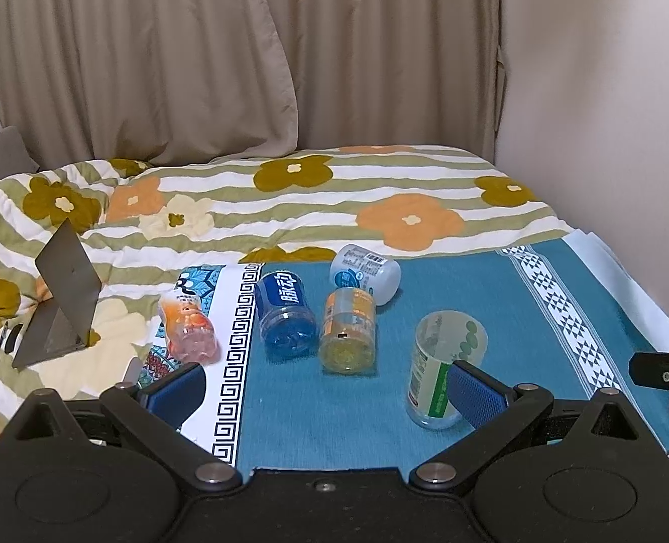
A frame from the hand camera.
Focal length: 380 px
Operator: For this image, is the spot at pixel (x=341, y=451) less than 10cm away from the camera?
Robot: No
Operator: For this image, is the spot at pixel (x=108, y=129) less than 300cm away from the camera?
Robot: Yes
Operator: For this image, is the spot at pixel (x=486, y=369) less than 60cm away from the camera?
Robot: Yes
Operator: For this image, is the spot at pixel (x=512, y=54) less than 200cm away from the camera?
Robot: Yes
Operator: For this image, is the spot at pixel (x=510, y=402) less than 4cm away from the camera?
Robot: No
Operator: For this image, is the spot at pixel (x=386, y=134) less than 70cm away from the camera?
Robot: No
